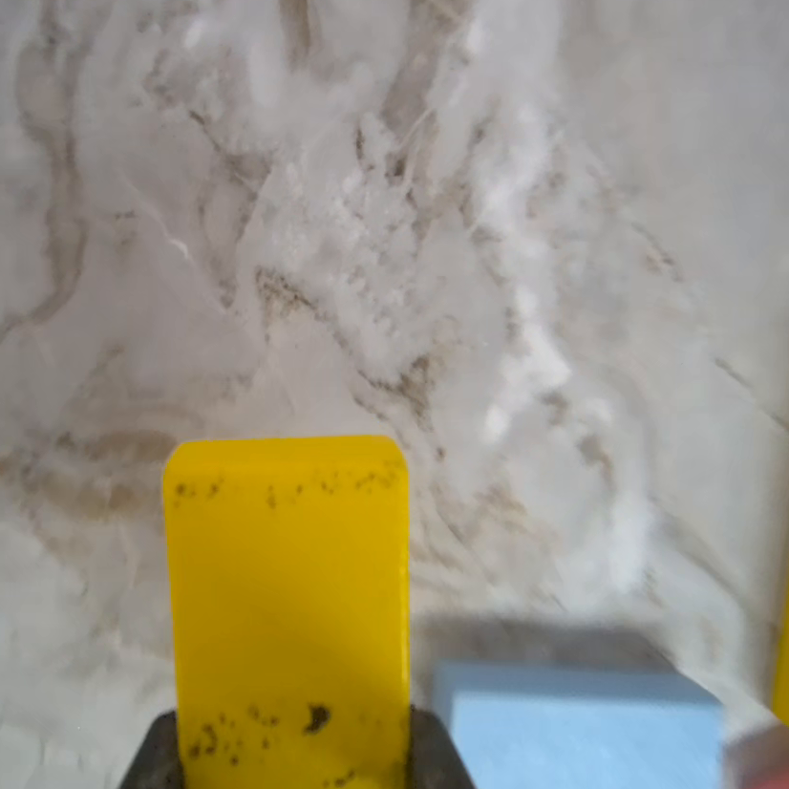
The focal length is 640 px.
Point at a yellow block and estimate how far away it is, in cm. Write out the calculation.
Pixel: (287, 521)
Opposite edges: (177, 685), (409, 684)
Size in pixels = √((409 - 177)² + (685 - 684)²) = 232 px
Physical size ≈ 2.9 cm
Distance = focal length × physical size / size in pixels = 640 × 2.9 / 232 = 8.0 cm
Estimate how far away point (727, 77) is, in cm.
14.8
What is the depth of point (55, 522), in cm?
14.3
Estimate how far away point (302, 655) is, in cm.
8.0
